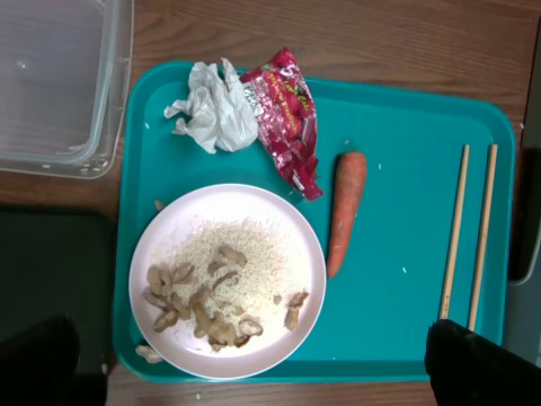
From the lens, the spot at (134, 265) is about 33 centimeters away.
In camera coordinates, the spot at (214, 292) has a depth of 35 centimeters.
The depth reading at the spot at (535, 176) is 41 centimeters.
